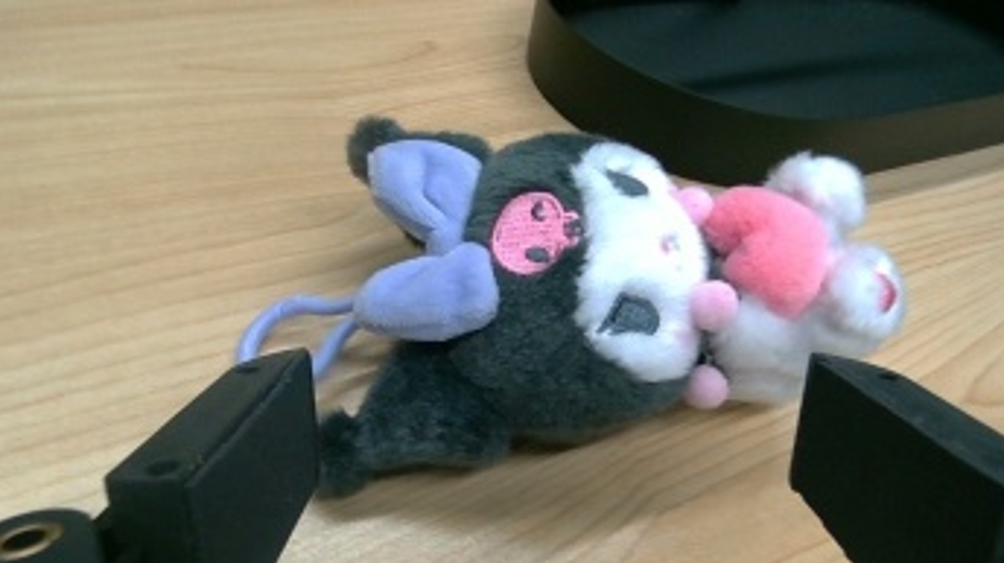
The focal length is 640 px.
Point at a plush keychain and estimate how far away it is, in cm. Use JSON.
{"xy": [561, 316], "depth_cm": 12.2}
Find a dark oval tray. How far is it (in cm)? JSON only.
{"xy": [888, 83], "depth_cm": 29.9}
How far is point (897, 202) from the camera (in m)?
0.240
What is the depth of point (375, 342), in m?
0.163
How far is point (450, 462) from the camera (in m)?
0.130
